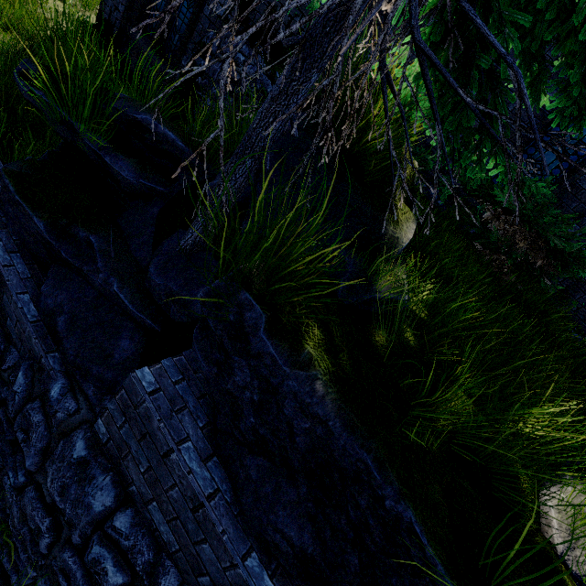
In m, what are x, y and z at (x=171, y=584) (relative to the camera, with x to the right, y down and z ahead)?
(-0.84, 2.01, 2.02)

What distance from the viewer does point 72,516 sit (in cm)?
221

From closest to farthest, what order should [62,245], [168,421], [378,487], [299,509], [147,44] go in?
[378,487], [299,509], [168,421], [62,245], [147,44]

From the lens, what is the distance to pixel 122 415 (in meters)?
2.14

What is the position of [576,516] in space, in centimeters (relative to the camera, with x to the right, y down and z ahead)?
(206, 163, 213)

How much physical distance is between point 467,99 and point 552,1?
1.66m

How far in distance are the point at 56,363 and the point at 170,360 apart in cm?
154

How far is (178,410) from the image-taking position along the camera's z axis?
2006 mm

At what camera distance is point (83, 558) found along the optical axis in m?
2.16

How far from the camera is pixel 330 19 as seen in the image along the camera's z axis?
1818 mm

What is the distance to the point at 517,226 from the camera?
13.4 feet

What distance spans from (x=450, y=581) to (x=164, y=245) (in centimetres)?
327

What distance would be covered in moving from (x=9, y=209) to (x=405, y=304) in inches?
162

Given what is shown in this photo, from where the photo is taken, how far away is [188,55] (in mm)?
6898

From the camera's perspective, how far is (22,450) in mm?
2689

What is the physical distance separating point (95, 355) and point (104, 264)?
90 cm

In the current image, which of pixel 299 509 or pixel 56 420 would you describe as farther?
pixel 56 420

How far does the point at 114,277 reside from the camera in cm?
288

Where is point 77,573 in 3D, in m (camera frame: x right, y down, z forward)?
(-1.59, 2.07, 2.16)

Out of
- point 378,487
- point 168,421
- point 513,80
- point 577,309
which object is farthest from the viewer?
point 577,309

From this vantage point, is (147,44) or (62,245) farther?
(147,44)

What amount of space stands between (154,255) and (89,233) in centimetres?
69

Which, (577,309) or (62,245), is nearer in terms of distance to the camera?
(62,245)
